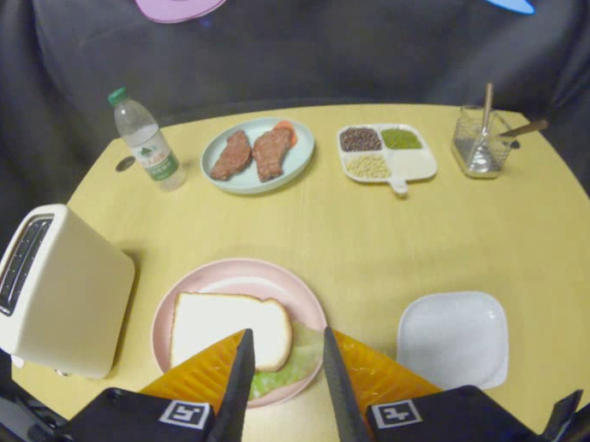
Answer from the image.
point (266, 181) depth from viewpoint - 46.3cm
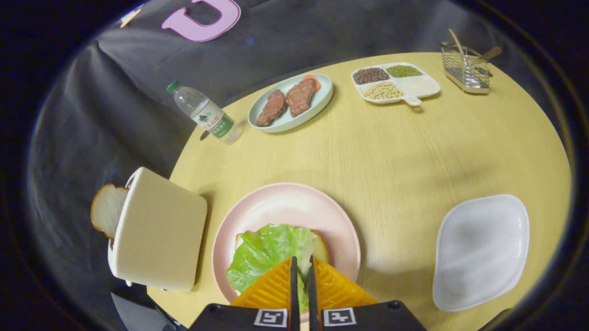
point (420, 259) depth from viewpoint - 13.4cm
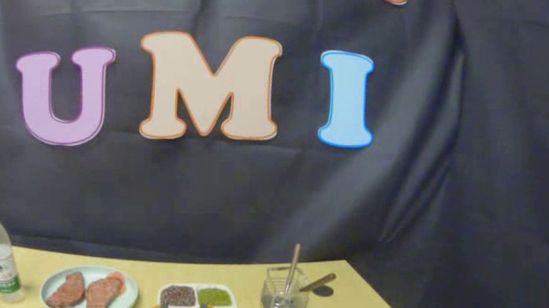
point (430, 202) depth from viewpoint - 98.8cm
